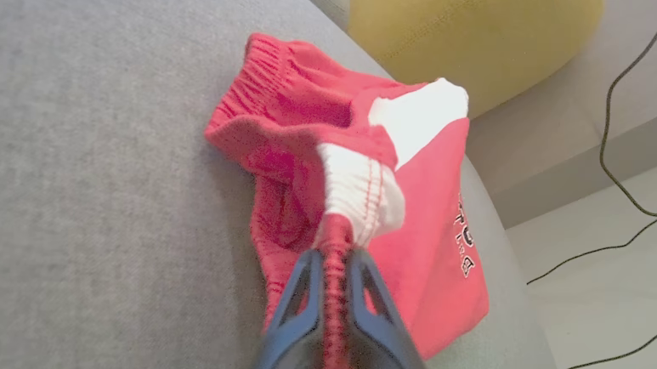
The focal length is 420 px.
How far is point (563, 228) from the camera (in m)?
0.910
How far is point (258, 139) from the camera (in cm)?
15.6
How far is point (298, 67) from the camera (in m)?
0.196
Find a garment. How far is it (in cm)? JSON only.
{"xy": [357, 159], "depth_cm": 10.9}
